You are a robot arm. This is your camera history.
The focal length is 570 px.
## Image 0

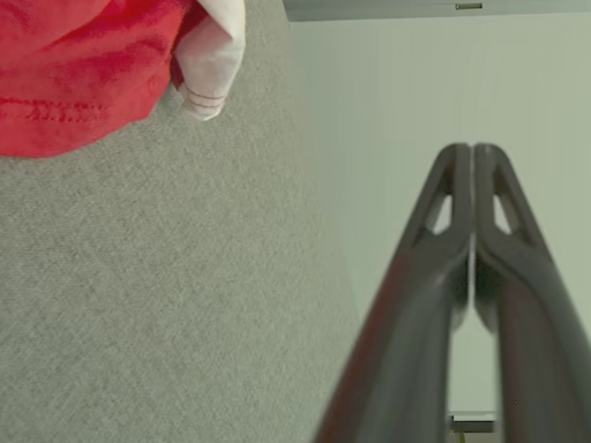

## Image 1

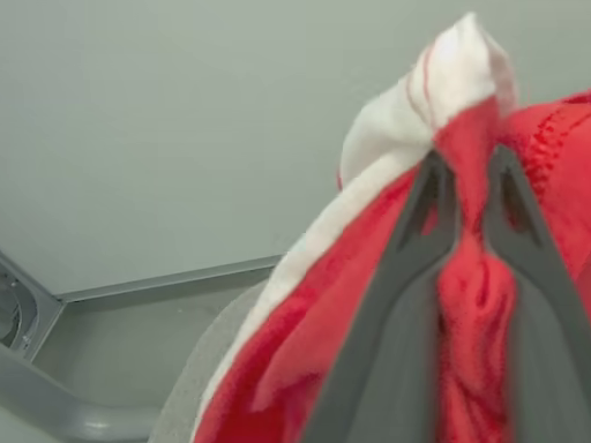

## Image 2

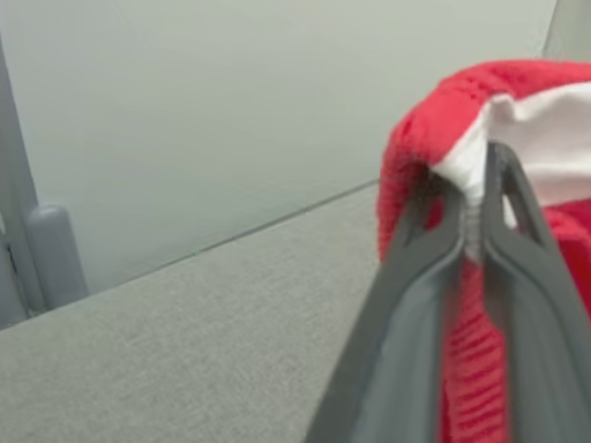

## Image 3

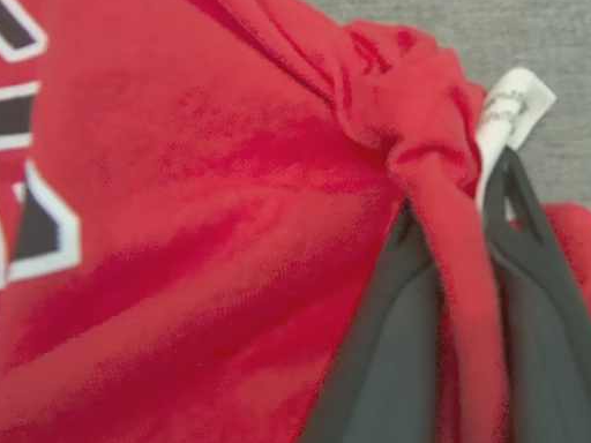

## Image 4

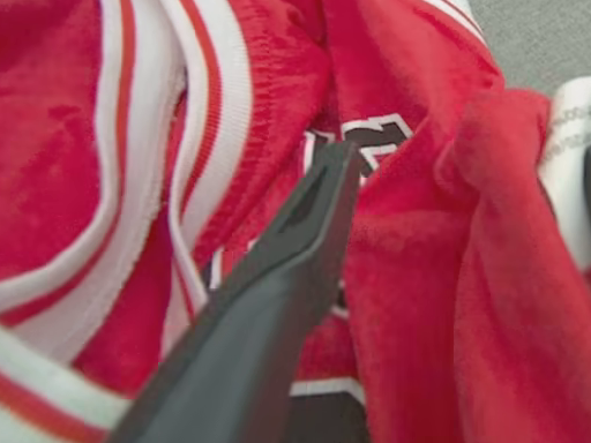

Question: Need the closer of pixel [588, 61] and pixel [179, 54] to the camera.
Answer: pixel [179, 54]

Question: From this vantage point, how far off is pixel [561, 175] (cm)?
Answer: ~8.8cm

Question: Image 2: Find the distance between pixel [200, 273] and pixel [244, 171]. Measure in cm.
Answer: ~39.5cm

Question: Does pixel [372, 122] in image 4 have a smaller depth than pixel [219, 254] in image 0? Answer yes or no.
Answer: yes

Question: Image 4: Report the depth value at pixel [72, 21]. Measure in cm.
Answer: ~16.8cm

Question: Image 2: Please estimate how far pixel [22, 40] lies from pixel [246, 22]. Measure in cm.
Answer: ~23.7cm

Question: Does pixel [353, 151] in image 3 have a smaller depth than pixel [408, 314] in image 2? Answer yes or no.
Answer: no

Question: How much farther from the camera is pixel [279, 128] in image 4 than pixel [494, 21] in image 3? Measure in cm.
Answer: 4.6cm

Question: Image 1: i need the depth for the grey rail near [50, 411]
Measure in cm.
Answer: ~70.6cm

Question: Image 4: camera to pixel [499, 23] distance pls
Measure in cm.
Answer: ~21.1cm

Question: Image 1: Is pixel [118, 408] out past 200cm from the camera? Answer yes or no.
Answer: no

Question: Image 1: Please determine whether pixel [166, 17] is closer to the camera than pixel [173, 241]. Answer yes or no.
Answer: yes

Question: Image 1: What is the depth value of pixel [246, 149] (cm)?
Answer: ~72.8cm

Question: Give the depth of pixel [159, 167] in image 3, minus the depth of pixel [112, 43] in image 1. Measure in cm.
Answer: -54.7cm

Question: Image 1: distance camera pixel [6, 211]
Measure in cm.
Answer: ~93.4cm

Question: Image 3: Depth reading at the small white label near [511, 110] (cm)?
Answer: ~9.6cm

